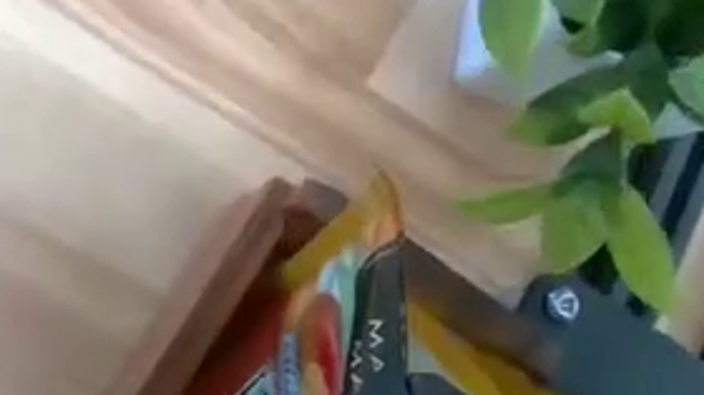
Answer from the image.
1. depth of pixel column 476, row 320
21.3 cm
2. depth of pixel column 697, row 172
25.8 cm
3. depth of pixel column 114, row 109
21.6 cm
